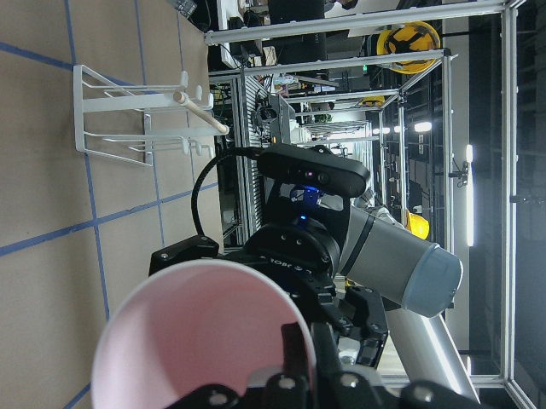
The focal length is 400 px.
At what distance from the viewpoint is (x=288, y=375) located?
4.51 inches

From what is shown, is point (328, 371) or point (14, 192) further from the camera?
point (14, 192)

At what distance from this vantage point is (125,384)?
165 mm

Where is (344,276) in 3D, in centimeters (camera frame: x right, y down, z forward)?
(7.6, 7.8, 43.6)

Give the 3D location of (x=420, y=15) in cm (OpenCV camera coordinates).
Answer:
(43.4, -57.2, 118.5)

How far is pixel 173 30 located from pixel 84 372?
2.671 ft

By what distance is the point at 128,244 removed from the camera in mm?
740

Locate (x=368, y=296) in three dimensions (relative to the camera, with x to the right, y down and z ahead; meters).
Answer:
(0.060, 0.059, 0.258)

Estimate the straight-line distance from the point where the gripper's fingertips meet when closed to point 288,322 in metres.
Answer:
0.014

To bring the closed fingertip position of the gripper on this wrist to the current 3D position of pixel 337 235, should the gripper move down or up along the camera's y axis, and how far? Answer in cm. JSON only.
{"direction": "up", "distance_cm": 3.4}

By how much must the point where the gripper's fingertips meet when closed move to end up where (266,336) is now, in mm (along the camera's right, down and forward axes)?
(-17, 8, 40)

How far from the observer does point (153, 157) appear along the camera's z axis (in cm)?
86.4

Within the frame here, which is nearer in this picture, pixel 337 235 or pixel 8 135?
pixel 337 235

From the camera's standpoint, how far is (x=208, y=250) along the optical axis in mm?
296

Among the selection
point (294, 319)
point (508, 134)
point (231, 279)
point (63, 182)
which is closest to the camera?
point (294, 319)

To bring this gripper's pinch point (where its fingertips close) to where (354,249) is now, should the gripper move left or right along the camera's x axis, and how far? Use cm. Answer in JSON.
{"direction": "right", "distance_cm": 6.9}

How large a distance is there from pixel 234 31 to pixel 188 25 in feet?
0.579

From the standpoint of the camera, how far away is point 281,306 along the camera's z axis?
0.182 metres

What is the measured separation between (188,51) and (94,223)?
0.662 meters

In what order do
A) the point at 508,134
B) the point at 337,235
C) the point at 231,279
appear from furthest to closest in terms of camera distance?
the point at 508,134 > the point at 337,235 > the point at 231,279

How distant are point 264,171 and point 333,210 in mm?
63

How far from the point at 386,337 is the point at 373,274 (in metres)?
0.192

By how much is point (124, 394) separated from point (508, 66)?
1.346 m

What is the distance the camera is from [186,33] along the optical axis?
1.100 m

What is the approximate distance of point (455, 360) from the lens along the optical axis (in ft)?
1.691

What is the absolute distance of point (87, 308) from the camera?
2.006 feet

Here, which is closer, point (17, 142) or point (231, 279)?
point (231, 279)
